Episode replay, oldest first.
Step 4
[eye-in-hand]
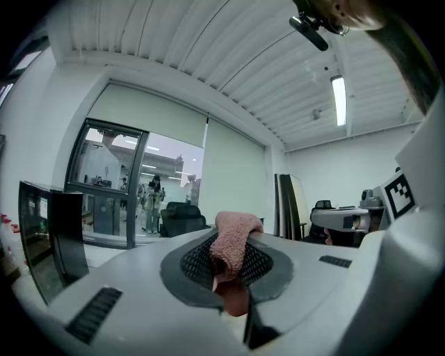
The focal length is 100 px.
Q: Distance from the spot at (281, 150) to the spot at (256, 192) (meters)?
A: About 1.79 meters.
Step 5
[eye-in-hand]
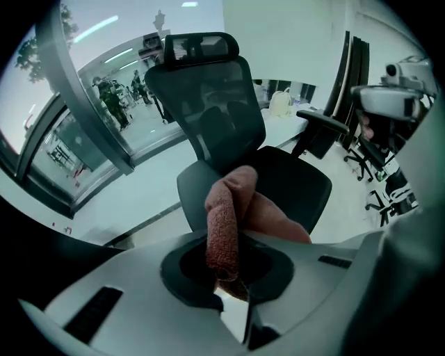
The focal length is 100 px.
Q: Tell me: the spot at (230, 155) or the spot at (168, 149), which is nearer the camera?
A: The spot at (230, 155).
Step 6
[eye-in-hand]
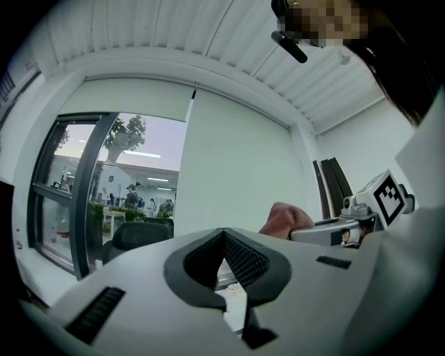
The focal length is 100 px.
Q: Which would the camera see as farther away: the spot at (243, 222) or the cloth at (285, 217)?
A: The spot at (243, 222).
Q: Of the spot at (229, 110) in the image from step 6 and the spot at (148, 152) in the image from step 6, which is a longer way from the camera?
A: The spot at (229, 110) in the image from step 6.
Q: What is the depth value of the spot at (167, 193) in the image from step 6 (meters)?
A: About 0.73 meters.
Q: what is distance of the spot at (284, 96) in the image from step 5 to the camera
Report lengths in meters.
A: About 0.76 meters.
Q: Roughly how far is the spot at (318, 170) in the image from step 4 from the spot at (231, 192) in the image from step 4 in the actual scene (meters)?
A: About 2.66 meters.
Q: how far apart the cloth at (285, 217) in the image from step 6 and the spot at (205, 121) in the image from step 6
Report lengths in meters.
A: About 1.07 meters.
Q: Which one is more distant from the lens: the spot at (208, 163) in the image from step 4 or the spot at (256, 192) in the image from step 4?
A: The spot at (256, 192) in the image from step 4.
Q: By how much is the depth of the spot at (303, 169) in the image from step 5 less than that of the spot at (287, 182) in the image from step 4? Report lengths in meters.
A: 1.84 meters.
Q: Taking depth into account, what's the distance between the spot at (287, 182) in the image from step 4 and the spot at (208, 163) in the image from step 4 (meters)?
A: About 1.91 meters.
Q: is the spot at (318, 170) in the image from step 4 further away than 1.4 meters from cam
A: Yes.
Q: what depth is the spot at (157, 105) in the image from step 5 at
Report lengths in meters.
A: About 0.57 meters.
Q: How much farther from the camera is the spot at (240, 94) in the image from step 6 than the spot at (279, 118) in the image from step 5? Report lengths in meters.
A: 0.35 meters.
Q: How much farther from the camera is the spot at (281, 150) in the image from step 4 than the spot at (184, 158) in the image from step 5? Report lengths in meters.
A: 2.28 meters.
